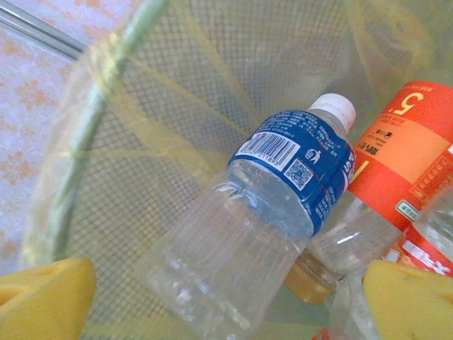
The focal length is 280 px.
Input: A robot computes the horizontal offset from the orange-label bottle at column 405, row 150 to the blue-labelled bottle at column 217, row 268 in image pixels, with x increasing rightward. Is that offset negative or positive? Answer in JSON.
Output: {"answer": "negative"}
Input: Imagine showing someone this image flipped left-to-right; which object would they see farther right, the orange-label bottle at column 405, row 150 or the blue-labelled bottle at column 217, row 268? Answer in JSON.
Output: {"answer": "the blue-labelled bottle"}
Input: Tearing strips off a print of this image starting at its bottom, which of the blue-labelled bottle at column 217, row 268 or the orange-label bottle at column 405, row 150 is torn away first? Answer in JSON.
Output: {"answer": "the blue-labelled bottle"}
